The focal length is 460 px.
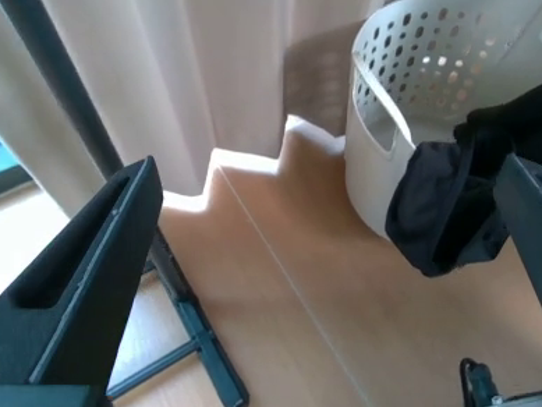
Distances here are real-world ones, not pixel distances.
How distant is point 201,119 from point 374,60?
0.327 meters

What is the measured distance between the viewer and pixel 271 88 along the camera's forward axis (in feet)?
2.474

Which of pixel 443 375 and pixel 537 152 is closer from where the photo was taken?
pixel 537 152

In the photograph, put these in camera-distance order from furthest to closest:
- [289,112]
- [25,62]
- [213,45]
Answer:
[289,112]
[213,45]
[25,62]

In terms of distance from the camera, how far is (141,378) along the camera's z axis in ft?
2.451

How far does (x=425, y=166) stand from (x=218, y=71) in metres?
0.379

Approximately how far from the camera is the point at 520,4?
731 millimetres

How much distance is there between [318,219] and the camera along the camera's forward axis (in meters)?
0.903

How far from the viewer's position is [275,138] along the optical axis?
0.875 meters

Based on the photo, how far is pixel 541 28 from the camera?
73.1cm

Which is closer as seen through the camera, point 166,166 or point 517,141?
point 517,141

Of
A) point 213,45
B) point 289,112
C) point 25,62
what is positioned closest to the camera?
point 25,62

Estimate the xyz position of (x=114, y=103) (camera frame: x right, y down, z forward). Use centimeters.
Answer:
(-21.9, -14.1, 65.1)

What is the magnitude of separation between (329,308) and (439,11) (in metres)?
0.559

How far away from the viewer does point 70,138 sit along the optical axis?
25.31 inches

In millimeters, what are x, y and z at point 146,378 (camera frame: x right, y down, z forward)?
(-198, 281, 751)

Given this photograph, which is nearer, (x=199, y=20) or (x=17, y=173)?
(x=199, y=20)

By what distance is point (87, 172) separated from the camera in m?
0.710

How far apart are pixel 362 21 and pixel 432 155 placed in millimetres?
289

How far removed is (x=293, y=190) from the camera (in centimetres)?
93.6

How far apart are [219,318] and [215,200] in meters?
0.241

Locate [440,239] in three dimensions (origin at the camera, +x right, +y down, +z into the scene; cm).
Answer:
(21.3, 4.4, 55.9)

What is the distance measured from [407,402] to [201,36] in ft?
2.182
